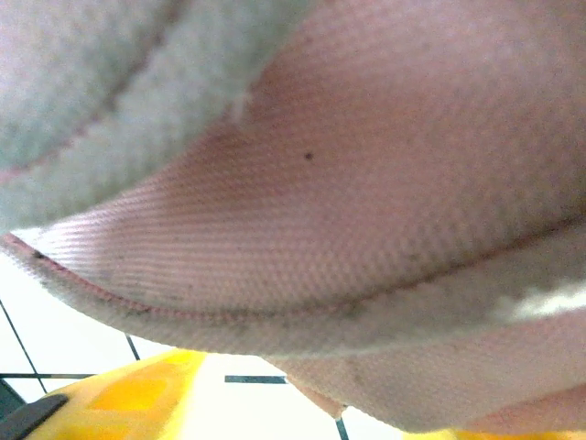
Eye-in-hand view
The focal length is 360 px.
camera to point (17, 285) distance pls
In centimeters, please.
Approximately 20.2 centimeters.

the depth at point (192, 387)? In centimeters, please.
Depth: 6.9 centimeters.

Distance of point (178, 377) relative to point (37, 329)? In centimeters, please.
It's about 18.9 centimeters.

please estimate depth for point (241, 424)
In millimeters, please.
Somewhere near 164 millimeters.

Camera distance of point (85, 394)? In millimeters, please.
It's roughly 65 millimeters from the lens.

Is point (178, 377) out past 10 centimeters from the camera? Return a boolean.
false

